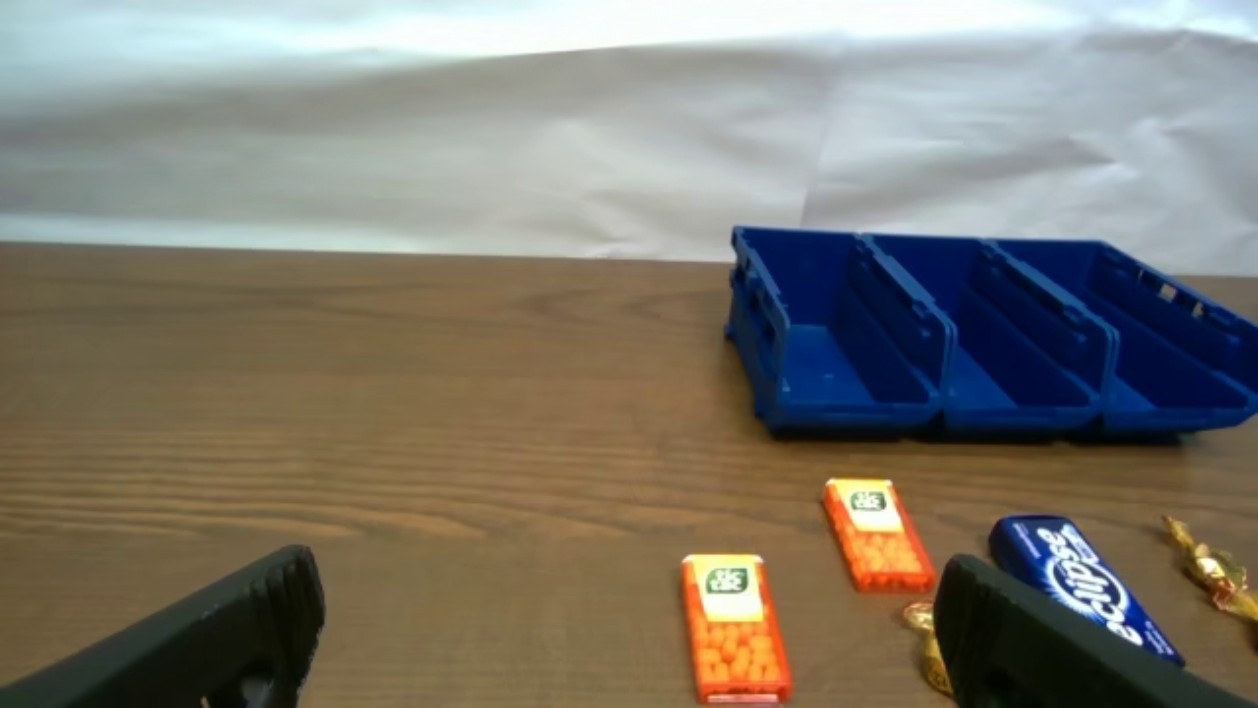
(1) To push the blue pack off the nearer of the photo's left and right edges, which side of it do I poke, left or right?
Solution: left
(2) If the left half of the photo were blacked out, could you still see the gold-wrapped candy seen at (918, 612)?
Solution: yes
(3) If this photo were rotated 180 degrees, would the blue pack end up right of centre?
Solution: no
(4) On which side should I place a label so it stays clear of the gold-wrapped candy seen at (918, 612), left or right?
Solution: left
